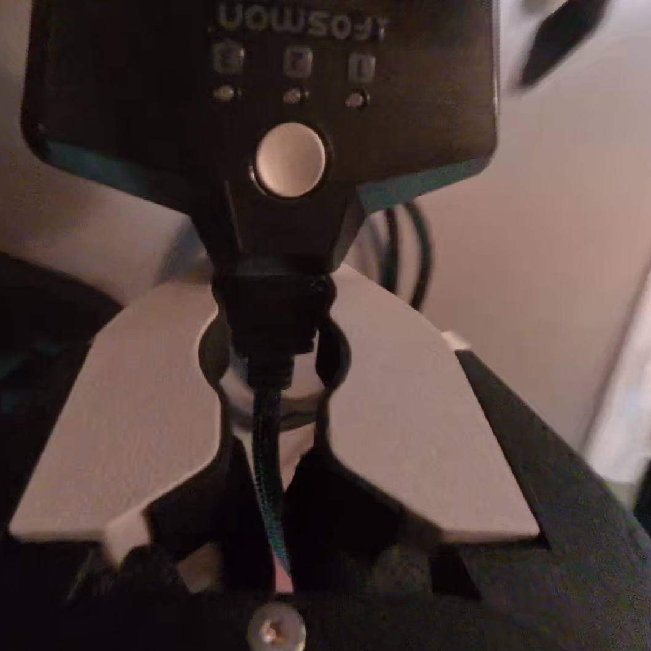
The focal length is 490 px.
What's the front-to-back distance from point <320, 429> to point <604, 227>, relative to the camera in m?
=> 0.335
Can you tell how far point <20, 507> is from the camera in m?
=> 0.063
Guess how far point <563, 209> is from the lens. I need it in m.
=> 0.364
Point <578, 29> — depth in m?
=> 0.119
